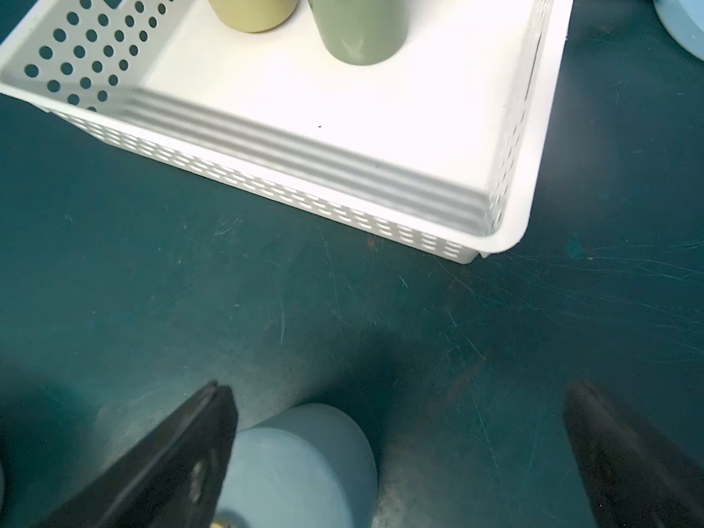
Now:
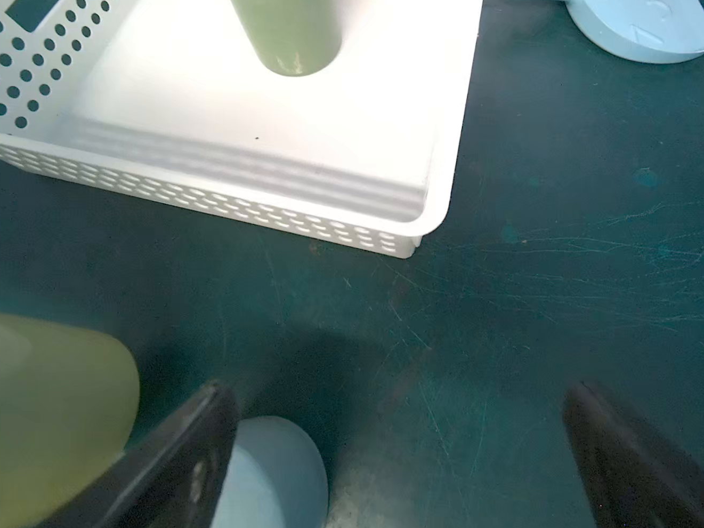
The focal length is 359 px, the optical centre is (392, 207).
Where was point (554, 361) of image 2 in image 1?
[614, 387]
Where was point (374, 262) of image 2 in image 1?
[431, 264]
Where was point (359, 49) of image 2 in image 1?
[426, 40]
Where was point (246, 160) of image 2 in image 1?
[309, 148]
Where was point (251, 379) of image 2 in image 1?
[306, 367]
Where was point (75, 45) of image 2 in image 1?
[152, 22]
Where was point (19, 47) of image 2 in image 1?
[104, 23]
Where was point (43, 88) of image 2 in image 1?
[123, 64]
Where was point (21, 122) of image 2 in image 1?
[102, 95]
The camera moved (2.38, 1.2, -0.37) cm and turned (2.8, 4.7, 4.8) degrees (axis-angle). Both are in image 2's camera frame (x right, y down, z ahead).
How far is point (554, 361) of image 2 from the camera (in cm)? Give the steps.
In image 1: (614, 387)
Lens distortion: small, but non-square pixels can throw off triangulation
Depth ≈ 23.6 cm
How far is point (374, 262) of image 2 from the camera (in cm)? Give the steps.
In image 1: (431, 264)
Lens distortion: small
Without the rotation = (431, 264) rotated by (-2.8, -4.7, -4.8) degrees = (407, 279)
Disparity in x = 407 − 374 = 33 px
Pixels from centre = 407 − 392 = 15 px
Depth = (focal length × move right − pixels from centre × move ahead) / disparity = (359 × 2.38 − 15 × (-0.37)) / 33 = (854.42 − (-5.55)) / 33 = 859.97 / 33 = 26.1 cm
